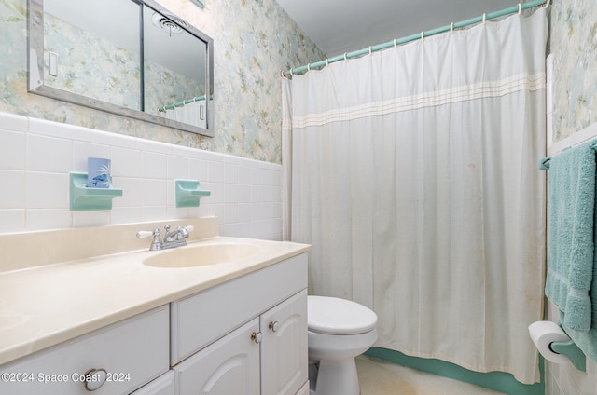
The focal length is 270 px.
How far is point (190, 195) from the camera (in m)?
1.202
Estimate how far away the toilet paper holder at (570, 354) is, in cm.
88.2
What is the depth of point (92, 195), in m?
0.870
